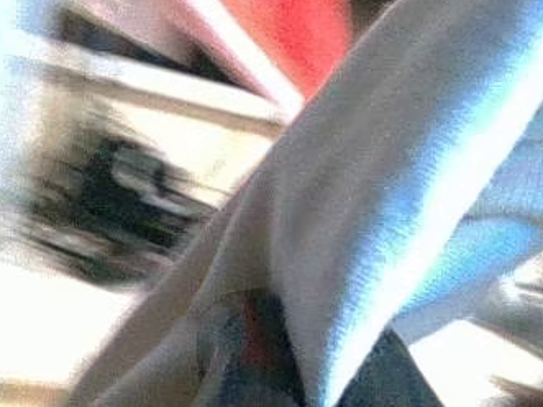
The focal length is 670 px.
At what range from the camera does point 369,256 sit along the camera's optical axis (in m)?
0.070

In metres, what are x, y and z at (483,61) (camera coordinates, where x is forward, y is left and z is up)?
(0.073, -0.022, 0.015)

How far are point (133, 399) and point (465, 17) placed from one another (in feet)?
0.225

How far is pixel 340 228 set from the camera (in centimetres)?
7.3

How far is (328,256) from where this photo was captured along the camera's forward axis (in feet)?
0.239

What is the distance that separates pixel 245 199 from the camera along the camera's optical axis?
4.19 inches

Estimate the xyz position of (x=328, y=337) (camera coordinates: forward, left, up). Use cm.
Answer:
(6.9, -0.6, -1.4)

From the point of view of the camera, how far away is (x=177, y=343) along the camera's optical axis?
0.318 feet

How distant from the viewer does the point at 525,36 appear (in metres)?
0.072

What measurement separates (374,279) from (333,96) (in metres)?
0.035

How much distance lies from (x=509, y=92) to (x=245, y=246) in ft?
0.138

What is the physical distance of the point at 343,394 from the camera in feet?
0.220

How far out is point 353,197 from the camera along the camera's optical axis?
7.4 cm

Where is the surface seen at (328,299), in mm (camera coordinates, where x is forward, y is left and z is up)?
(71, -6, -10)

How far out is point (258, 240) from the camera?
0.095 meters
